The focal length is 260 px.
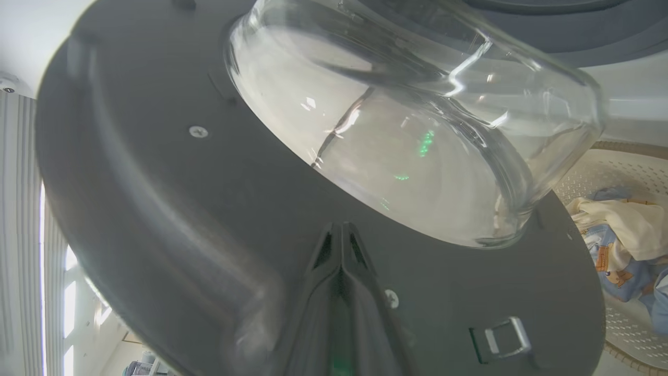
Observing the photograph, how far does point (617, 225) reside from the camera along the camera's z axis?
0.35 m
